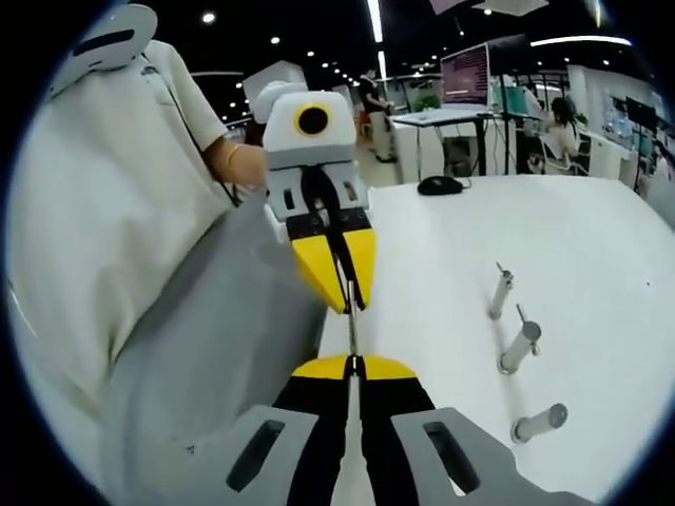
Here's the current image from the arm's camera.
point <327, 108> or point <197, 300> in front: Point <327, 108>
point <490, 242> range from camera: 12 in
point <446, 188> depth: 18 in
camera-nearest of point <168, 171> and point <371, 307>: Point <168, 171>
